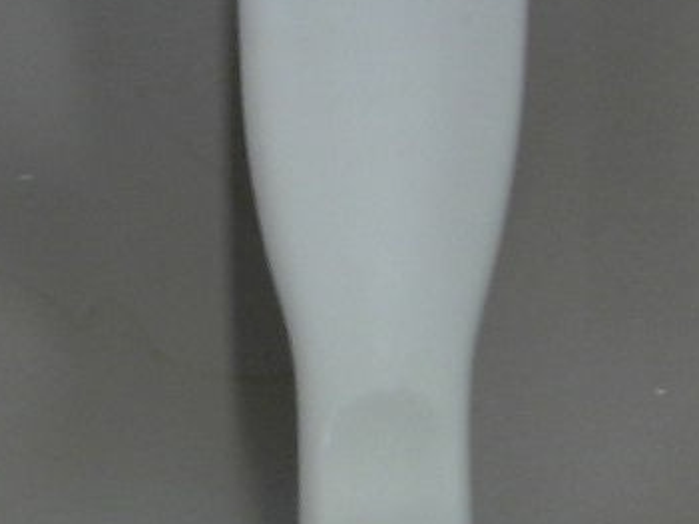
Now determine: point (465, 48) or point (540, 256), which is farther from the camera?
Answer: point (540, 256)
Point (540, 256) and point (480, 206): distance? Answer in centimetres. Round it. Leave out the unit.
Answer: 12
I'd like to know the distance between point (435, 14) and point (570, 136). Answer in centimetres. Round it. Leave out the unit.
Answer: 12
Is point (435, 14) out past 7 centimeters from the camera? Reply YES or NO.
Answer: YES
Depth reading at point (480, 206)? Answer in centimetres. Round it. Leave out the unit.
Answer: 12
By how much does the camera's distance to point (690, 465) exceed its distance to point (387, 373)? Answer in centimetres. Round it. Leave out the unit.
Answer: 13
